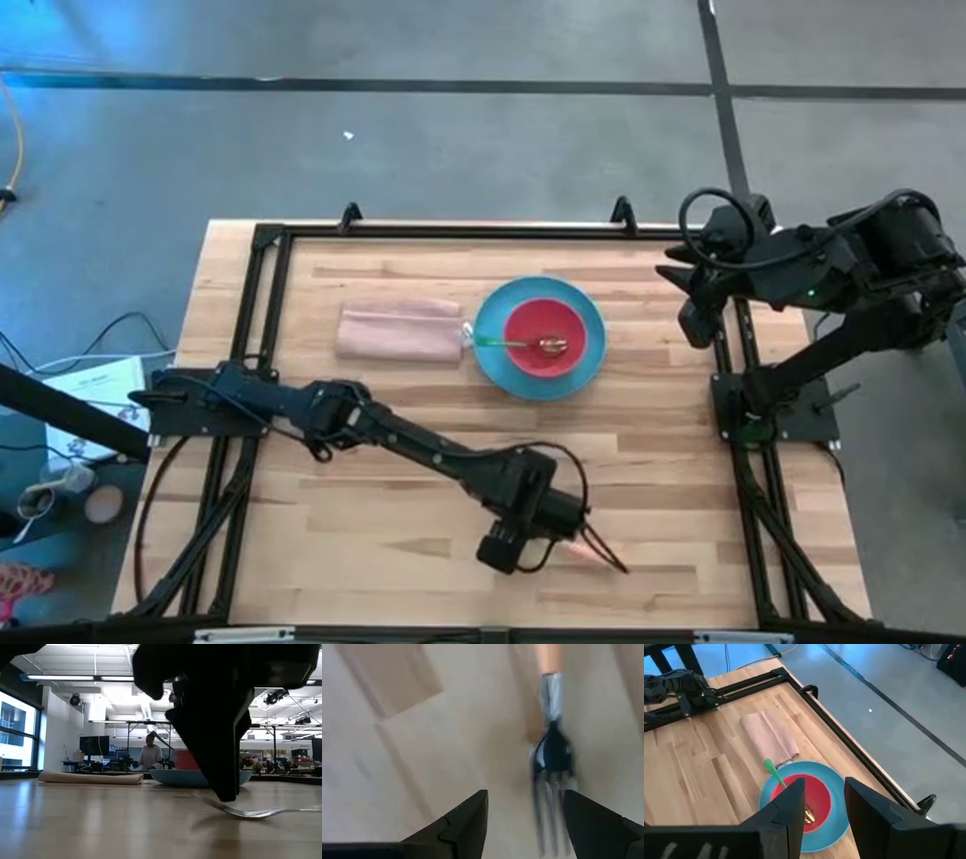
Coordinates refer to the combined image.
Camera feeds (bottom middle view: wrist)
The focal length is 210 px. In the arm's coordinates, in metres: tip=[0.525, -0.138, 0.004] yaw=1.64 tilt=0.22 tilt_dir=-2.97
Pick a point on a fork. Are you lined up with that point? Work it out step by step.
Fork: pixel (552, 766)
Going straight down, the gripper lands at: (529, 798)
Gap right in the picture ≈ 0.011 m
Gap up in the picture ≈ 0.017 m
Picture right, in the arm's axes = (cos(yaw), sin(yaw)) = (cos(1.64), sin(1.64)) = (-0.069, 0.998)
Picture up, in the arm's axes = (-sin(yaw), cos(yaw)) = (-0.998, -0.069)
Move = gap right × picture right + gap up × picture up = 0.011 × (-0.069, 0.998) + 0.017 × (-0.998, -0.069) = (-0.018, 0.010) m
Goal = tip + move = (0.525, -0.138) + (-0.018, 0.010) = (0.507, -0.128) m
Distance to move = √((-0.018)² + 0.010²) = 0.021 m
Lined up (within 0.02 m)? 0.021 ≥ 0.02, so no
